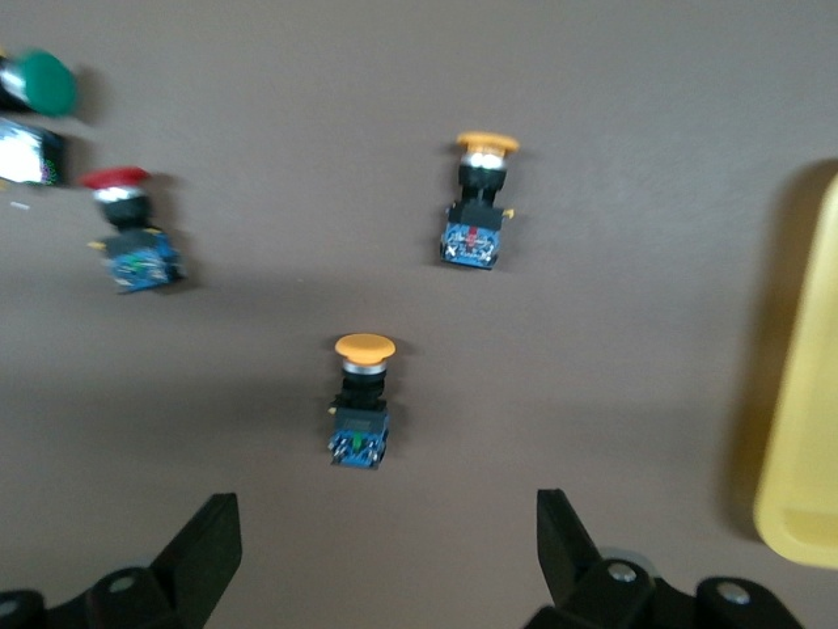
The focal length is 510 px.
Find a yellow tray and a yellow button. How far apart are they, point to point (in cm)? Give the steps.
Yellow tray: pixel (795, 510), depth ≈ 34.8 cm
Yellow button: pixel (364, 350), depth ≈ 32.2 cm
Offset across the image ≈ 31.6 cm
Depth offset = 34.8 − 32.2 = 2.6 cm
Straight-line distance = √(offset across the image² + depth offset²) = √(31.6² + 2.6²) = 31.7 cm
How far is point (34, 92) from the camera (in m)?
0.31
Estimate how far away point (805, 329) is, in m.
0.30
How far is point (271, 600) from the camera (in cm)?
38.7
